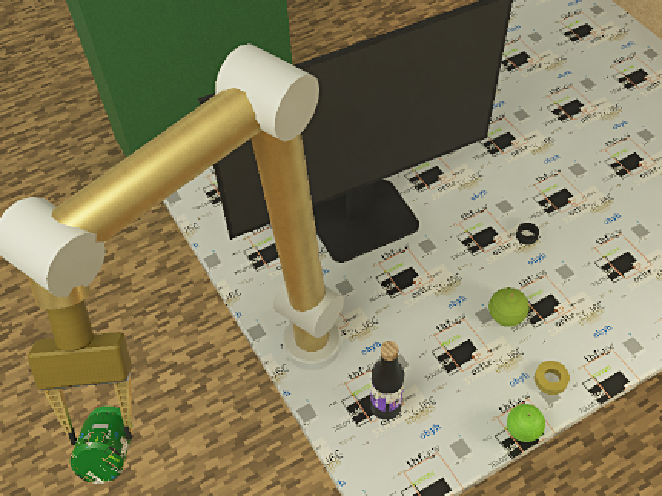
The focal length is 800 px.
> Does the jar at (100, 447) appear deeper in the image than the monitor at (381, 125)? Answer yes or no.
No.
> Order the point at (526, 14) and the bottle at (387, 383) by distance to the camera: which is closest?
The bottle at (387, 383).
> Give me the range from the camera to the point at (558, 387). Give it in m.
Roughly 1.54 m.
> Estimate the distance from the camera to the point at (625, 215). Give it in m.
Roughly 1.80 m.
> nearer the camera? the point at (370, 241) or the point at (555, 450)
The point at (370, 241).
> The point at (329, 246) closer than the point at (532, 416)? Answer yes or no.
No.
